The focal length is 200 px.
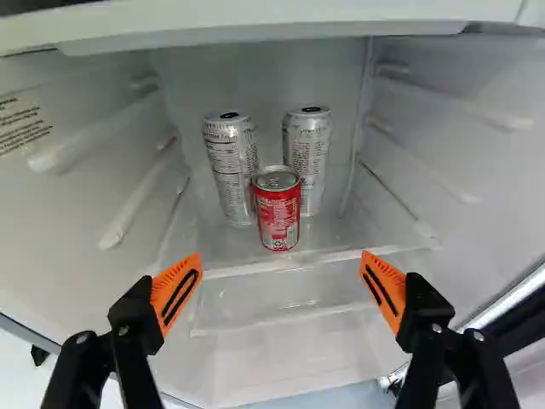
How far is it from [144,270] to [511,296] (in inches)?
16.17

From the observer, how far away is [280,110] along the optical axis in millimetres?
391

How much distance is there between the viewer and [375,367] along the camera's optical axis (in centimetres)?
48.2

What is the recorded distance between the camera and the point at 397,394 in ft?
1.474

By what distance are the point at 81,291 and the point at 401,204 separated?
416 millimetres

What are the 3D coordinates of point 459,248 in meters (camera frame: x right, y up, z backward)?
(0.221, -0.044, -0.248)

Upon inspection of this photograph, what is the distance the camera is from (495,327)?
0.751 ft

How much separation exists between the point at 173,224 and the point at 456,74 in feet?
1.409

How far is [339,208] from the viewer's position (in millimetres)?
553

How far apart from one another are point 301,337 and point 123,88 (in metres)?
0.607

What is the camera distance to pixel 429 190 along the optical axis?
28.2 cm

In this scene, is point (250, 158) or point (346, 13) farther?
point (250, 158)

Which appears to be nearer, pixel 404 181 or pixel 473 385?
pixel 473 385

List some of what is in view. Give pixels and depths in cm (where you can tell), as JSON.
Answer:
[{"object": "shelf", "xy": [327, 253]}, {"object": "short red can", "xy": [277, 210], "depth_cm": 22.5}]

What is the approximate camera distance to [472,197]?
22.6cm

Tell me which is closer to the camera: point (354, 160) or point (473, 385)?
point (473, 385)

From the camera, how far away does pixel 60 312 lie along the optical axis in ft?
0.468

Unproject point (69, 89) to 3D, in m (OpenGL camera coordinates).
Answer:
(-0.181, 0.106, -0.167)
